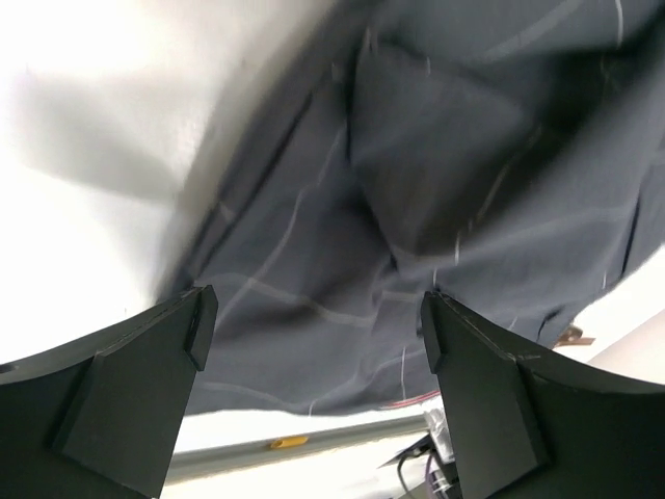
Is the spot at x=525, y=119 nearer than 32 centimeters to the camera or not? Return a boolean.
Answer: true
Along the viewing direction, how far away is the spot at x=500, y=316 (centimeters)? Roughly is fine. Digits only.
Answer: 22
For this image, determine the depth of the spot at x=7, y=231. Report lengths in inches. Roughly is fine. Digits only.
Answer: 5
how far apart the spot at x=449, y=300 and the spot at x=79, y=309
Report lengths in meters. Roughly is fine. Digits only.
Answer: 0.16
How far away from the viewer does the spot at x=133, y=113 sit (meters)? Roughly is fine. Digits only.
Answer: 0.13
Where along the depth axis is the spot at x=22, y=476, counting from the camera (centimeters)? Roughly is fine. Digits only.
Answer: 7
